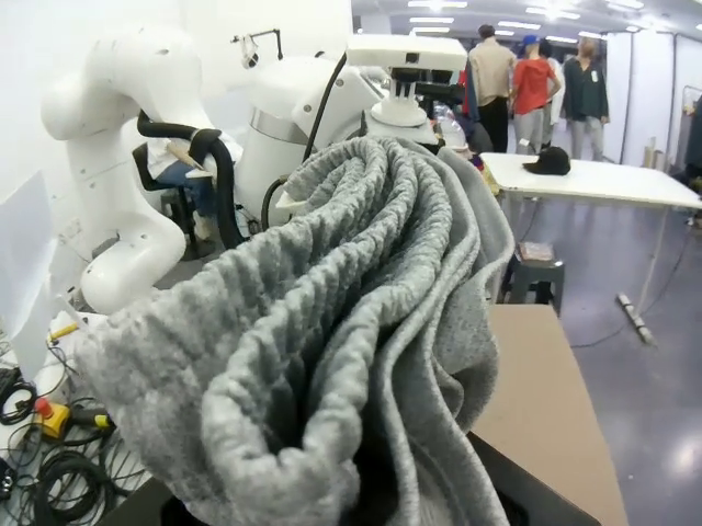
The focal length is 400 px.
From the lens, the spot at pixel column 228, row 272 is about 7.8 centimetres away.
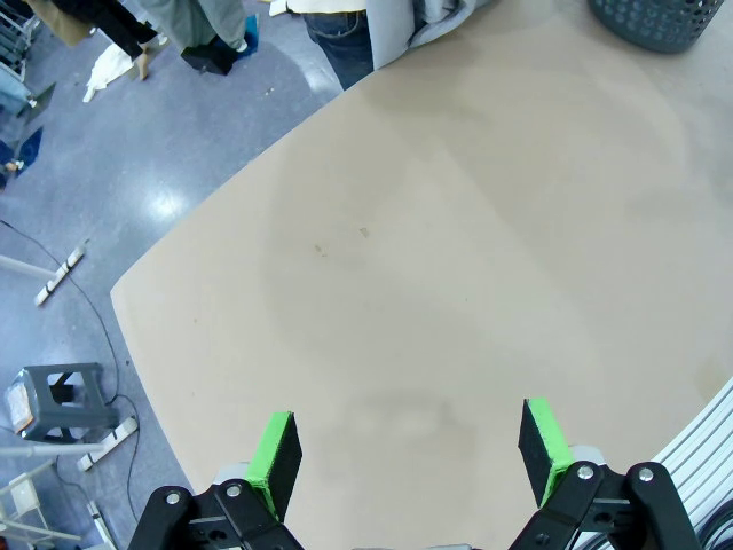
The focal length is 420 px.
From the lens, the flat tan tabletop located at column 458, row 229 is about 44.1 centimetres away.
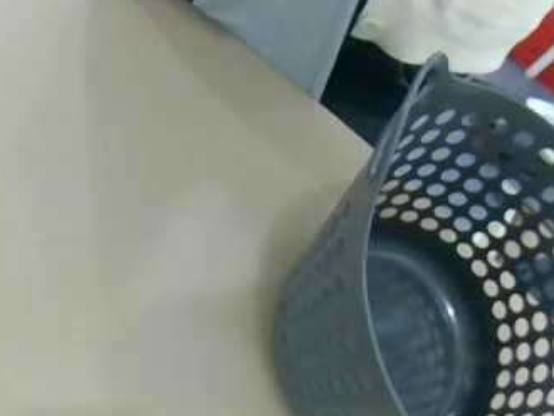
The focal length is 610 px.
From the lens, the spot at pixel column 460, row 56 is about 56.7 centimetres away.
